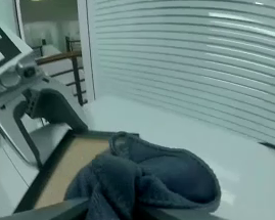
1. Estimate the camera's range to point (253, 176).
20.7 cm.
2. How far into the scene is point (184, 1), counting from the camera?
37.2 cm.
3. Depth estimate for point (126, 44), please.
51.0 cm.
